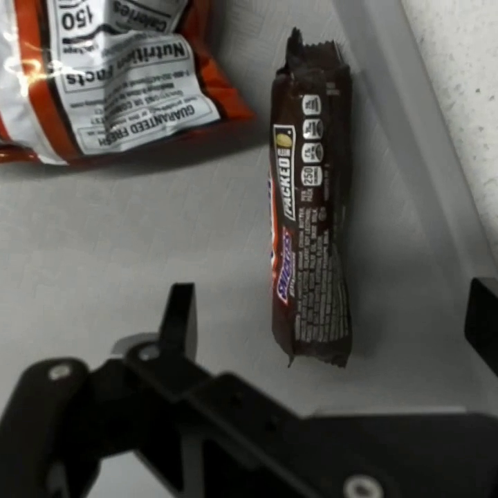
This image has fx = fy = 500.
Ignore everything else; how wide is the chocolate bar at (312, 221)? Tell me briefly.
=> Something like 3.2 centimeters.
Work out how long the chocolate bar at (312, 221) is. Tell me briefly.
=> 12.8 centimeters.
How far is the chocolate bar at (312, 221) from where the picture was taken? Tell me briefly.
=> 19.2 centimeters from the camera.
How far is the red bag at (66, 79) from where the picture was taken? Tell me briefly.
=> Roughly 16.2 centimeters from the viewpoint.
Tell me the distance from the camera to the gray tray at (32, 277). Tell me briefly.
=> Maybe 24.5 centimeters.
